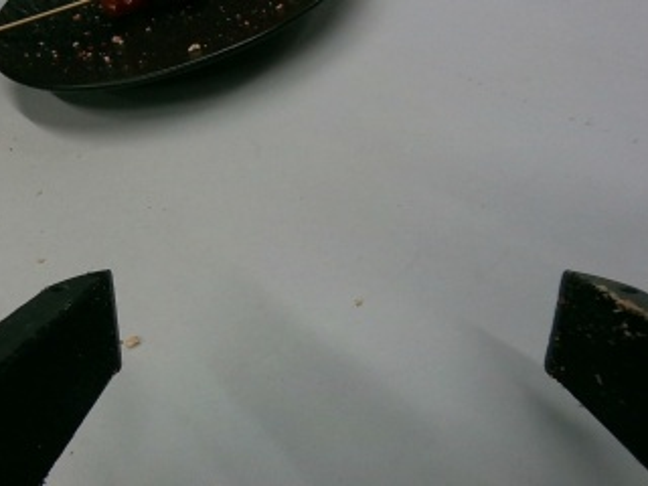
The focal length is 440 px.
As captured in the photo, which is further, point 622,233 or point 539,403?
point 622,233

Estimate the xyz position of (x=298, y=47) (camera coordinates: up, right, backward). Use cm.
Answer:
(9.5, -1.3, -21.2)

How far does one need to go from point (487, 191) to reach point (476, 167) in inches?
0.44

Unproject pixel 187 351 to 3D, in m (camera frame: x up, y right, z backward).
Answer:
(-0.032, -0.040, -0.125)

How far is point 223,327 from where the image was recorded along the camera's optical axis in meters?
0.129

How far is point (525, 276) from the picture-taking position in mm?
127

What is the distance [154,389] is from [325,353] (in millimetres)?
49

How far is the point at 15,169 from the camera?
0.616 ft

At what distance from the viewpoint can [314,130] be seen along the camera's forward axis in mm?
175

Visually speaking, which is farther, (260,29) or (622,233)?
(260,29)

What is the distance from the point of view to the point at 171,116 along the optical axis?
194 millimetres

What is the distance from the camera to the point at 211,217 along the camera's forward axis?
15.5cm

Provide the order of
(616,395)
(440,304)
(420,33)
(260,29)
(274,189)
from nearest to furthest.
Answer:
(616,395) → (440,304) → (274,189) → (260,29) → (420,33)

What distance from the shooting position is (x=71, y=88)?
0.580 ft

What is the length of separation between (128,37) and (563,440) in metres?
0.248

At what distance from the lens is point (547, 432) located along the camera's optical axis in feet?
0.338

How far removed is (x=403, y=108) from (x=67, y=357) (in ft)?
0.488

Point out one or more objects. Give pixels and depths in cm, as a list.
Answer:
- plate [146,49]: 20.7 cm
